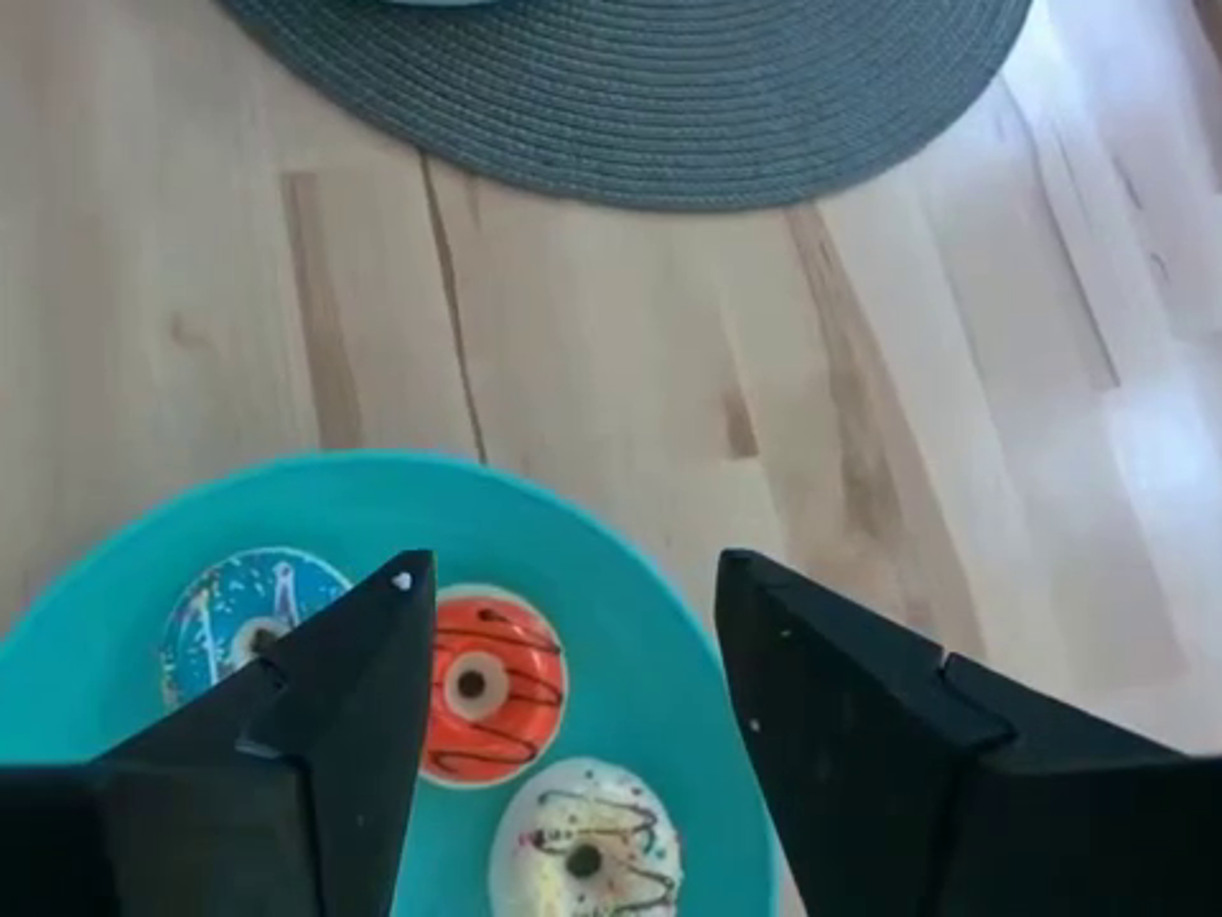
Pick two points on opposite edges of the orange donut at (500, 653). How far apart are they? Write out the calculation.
Real size: about 4.6 cm
Opposite edges: (487, 784), (508, 594)
Size in pixels = sqrt((508 - 487)^2 + (784 - 594)^2) = 191 px
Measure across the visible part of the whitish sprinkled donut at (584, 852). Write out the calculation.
Real size: about 4.5 cm
Opposite edges: (497, 838), (678, 838)
Size in pixels = 678 - 497 = 181 px
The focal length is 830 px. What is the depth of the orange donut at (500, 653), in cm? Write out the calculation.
Depth = focal length * real size / size in pixels = 830 * 4.6 / 191 = 20.0 cm
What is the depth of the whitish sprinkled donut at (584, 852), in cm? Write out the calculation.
Depth = focal length * real size / size in pixels = 830 * 4.5 / 181 = 20.6 cm
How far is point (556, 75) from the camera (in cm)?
27.5
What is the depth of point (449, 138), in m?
0.262
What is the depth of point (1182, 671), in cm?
27.8
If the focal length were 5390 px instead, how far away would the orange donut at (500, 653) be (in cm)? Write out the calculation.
Depth = focal length * real size / size in pixels = 5390 * 4.6 / 191 = 129.8 cm
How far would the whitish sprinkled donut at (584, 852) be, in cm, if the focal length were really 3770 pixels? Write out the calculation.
Depth = focal length * real size / size in pixels = 3770 * 4.5 / 181 = 93.7 cm
